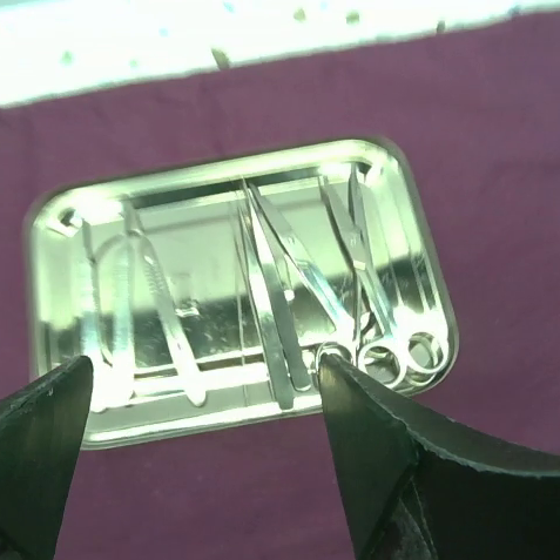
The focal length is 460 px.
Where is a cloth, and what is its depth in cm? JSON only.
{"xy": [491, 108], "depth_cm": 30.5}
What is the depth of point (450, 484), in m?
0.06
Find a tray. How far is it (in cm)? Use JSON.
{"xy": [95, 298], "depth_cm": 28.4}
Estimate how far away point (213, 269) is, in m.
0.28
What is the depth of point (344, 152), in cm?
29.7
